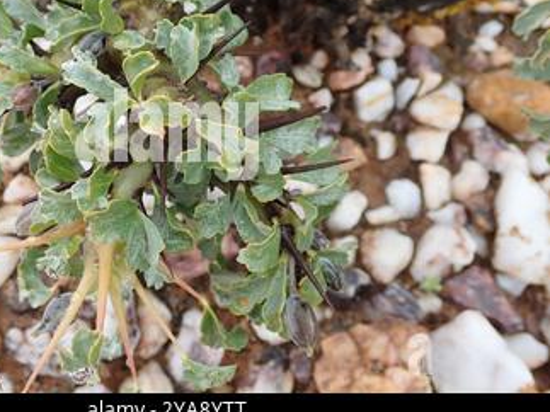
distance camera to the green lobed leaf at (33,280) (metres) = 0.267
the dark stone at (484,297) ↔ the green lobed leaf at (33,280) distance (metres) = 0.116
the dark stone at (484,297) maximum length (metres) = 0.020
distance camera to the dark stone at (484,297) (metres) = 0.331
